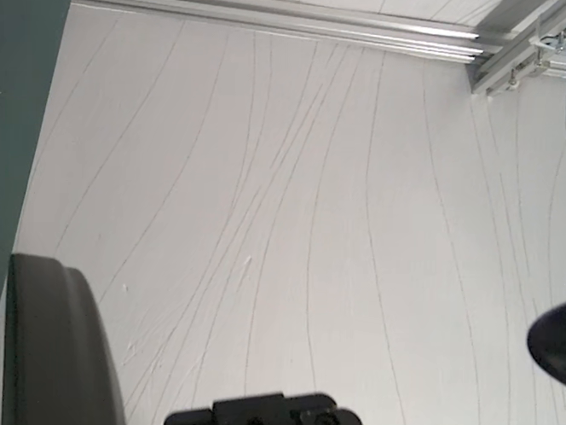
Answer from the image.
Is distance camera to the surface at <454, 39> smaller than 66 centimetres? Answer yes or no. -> No.
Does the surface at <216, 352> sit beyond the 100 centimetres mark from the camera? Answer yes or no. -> No.
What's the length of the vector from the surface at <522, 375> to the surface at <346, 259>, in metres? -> 0.235
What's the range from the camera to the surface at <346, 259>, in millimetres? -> 821
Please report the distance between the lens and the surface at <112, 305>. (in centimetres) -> 72.5
